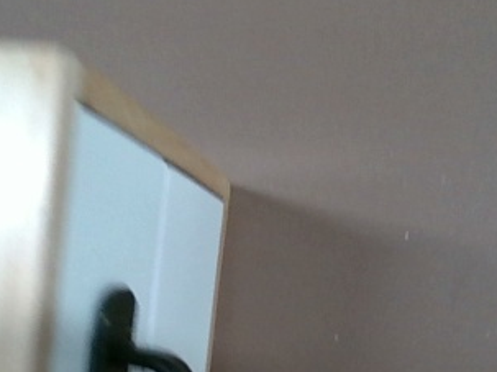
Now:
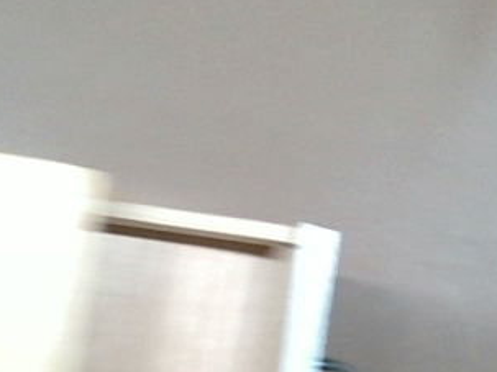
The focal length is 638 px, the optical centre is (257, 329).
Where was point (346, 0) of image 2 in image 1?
out of view
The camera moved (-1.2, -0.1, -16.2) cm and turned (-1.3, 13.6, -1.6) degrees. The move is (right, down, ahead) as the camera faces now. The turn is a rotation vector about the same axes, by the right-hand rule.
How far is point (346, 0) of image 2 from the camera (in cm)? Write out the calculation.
In image 1: out of view, so can't triangulate
Depth by eye ≈ 52.5 cm
